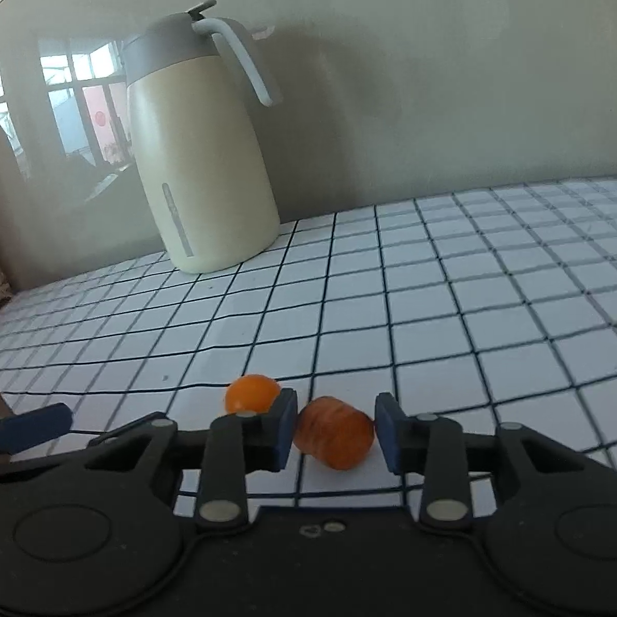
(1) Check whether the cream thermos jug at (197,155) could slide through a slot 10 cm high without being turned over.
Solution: No.
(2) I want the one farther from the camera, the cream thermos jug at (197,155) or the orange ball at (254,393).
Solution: The cream thermos jug.
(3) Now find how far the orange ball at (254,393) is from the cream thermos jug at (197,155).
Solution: 24.9 cm.
